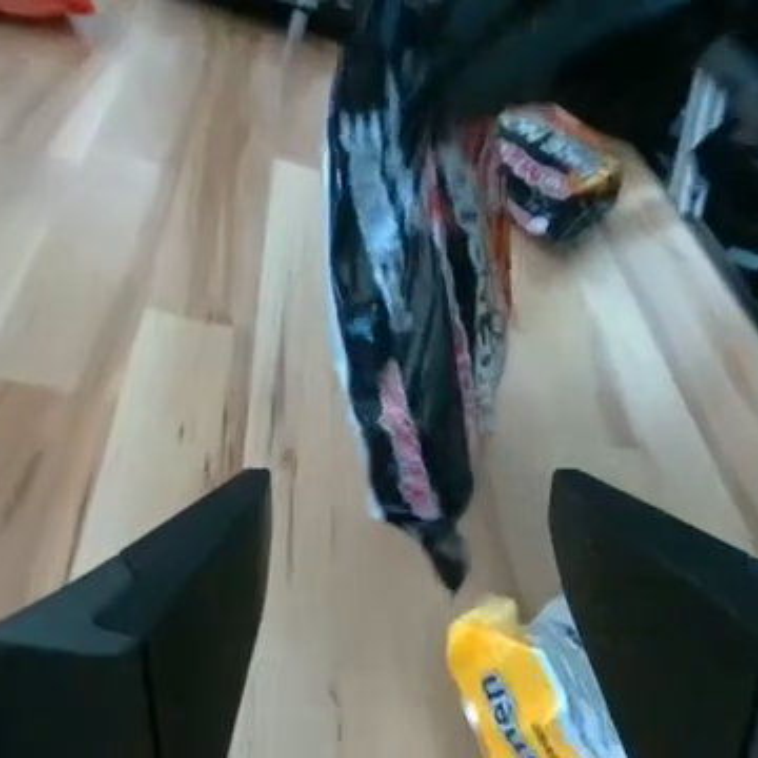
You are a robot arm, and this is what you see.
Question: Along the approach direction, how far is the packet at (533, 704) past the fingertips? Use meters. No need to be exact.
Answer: About 0.03 m

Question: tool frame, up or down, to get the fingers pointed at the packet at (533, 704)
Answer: Down

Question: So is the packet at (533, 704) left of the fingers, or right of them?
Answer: Right

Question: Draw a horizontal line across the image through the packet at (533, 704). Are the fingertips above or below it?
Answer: Above

